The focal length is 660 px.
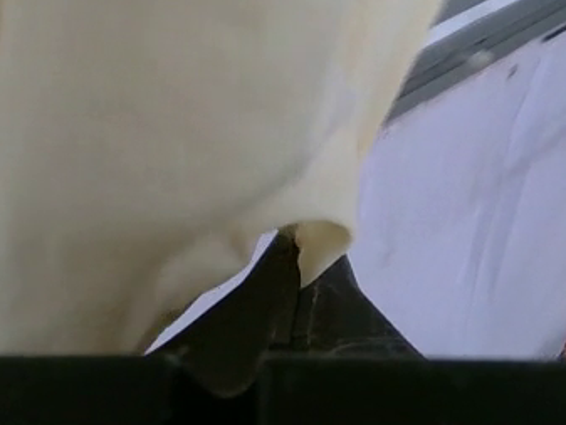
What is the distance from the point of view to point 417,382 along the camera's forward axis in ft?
0.11

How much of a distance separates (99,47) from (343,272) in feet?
0.23

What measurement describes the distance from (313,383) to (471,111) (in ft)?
0.91

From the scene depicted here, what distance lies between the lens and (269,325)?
9.2cm

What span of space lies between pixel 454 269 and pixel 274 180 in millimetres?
272

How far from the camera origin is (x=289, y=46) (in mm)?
140

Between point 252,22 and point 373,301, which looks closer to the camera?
point 252,22

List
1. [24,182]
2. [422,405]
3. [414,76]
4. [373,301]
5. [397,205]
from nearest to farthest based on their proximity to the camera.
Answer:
1. [422,405]
2. [24,182]
3. [414,76]
4. [397,205]
5. [373,301]

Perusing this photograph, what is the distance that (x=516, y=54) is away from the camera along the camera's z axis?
0.29m

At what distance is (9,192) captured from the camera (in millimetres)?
134

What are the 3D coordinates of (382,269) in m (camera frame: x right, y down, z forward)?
(0.049, 0.027, 0.320)

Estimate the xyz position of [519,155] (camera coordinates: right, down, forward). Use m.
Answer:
(0.131, -0.032, 0.354)

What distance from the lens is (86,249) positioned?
12.7 centimetres

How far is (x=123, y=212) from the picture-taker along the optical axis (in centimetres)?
12.8

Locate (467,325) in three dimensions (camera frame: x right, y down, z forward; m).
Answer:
(0.129, 0.078, 0.456)

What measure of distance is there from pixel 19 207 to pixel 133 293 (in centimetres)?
3.1

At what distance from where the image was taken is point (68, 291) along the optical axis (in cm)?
12.6

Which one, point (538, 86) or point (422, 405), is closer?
point (422, 405)

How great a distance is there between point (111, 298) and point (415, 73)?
0.567ft

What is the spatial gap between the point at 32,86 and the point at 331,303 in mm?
82

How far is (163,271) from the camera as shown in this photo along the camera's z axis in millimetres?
121

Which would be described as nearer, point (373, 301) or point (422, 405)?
point (422, 405)

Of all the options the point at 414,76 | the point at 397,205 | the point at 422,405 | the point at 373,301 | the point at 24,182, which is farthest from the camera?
the point at 373,301
